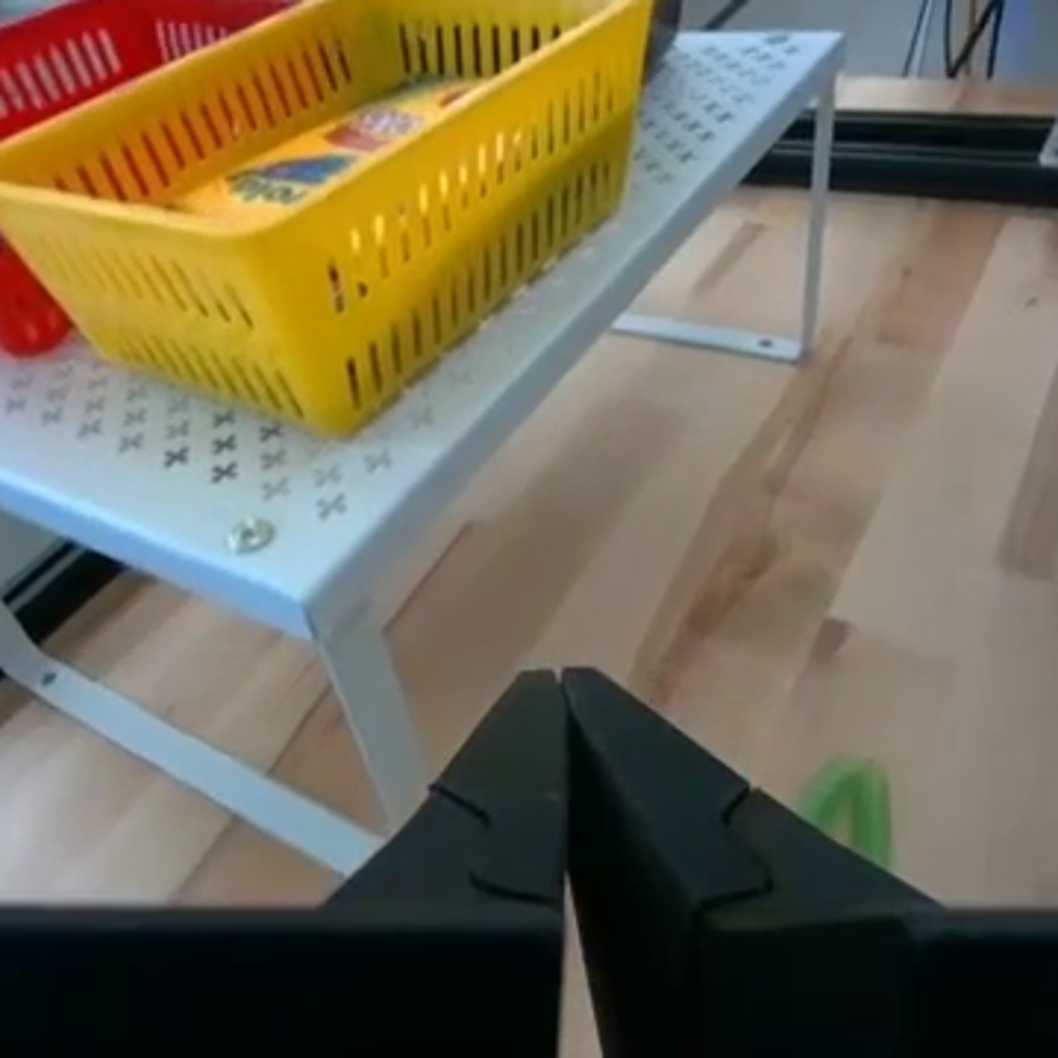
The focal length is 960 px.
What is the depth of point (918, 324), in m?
0.444
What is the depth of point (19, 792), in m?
0.330
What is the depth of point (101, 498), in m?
0.212
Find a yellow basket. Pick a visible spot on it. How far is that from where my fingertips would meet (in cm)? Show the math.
Where the fingertips would meet: at (563, 706), depth ≈ 11.0 cm
Yellow basket: at (301, 307), depth ≈ 18.4 cm
Ahead = object depth − fingertip depth = 18.4 − 11.0 = 7.4 cm
Right of the fingertips ≈ -4.4 cm
Down from the fingertips ≈ -6.4 cm
Distance = √(ahead² + right² + down²) = √(7.4² + (-4.4)² + (-6.4)²) = 10.7 cm
